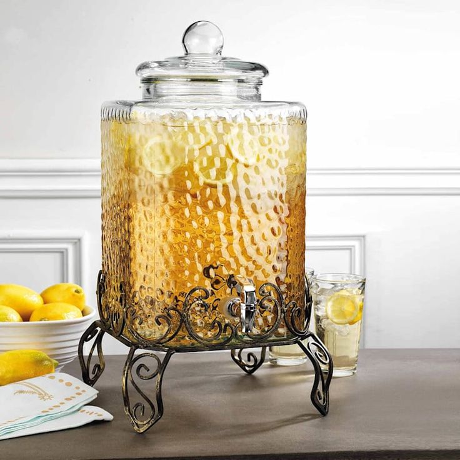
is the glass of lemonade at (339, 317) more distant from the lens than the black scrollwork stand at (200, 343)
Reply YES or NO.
YES
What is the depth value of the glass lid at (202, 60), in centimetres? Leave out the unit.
148.0
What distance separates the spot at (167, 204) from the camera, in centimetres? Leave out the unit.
143.4
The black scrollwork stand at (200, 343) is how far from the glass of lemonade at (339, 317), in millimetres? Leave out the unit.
313
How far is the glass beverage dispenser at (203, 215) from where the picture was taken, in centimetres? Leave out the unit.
143.7
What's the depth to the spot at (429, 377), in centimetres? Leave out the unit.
168.3
